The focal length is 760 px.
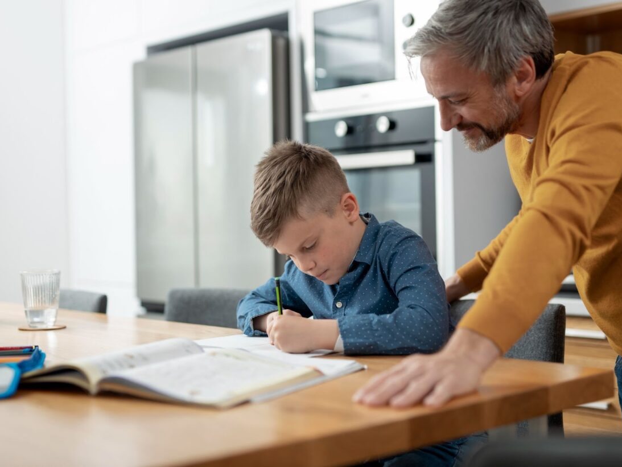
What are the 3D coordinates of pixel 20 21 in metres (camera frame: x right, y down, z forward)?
(-1.54, -1.12, 4.05)

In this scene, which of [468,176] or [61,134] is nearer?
[468,176]

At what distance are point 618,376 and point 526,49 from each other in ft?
2.07

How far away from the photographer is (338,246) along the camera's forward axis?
1.37 m

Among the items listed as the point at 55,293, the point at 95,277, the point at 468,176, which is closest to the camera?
the point at 55,293

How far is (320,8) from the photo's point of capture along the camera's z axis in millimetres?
2852

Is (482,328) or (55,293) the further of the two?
(55,293)

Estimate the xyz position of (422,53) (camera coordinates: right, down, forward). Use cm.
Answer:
(17, -28, 118)

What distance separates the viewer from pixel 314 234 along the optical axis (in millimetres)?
1365

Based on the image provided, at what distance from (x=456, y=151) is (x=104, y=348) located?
1545mm

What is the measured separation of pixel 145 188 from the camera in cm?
353

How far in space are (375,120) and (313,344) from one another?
1.69 metres

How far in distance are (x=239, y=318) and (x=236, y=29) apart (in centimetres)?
213

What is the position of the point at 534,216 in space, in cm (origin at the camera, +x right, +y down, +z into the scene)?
(27, -2, 92)

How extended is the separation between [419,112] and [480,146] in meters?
1.32

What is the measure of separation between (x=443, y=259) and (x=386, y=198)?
313 millimetres

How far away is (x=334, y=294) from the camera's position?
143cm

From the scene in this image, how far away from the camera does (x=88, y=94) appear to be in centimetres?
397

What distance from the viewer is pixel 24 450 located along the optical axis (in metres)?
0.69

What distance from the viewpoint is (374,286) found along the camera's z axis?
1360mm

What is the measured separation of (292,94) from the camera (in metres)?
2.98

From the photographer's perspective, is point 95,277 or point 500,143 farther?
point 95,277

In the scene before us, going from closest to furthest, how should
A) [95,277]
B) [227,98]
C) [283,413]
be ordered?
[283,413]
[227,98]
[95,277]
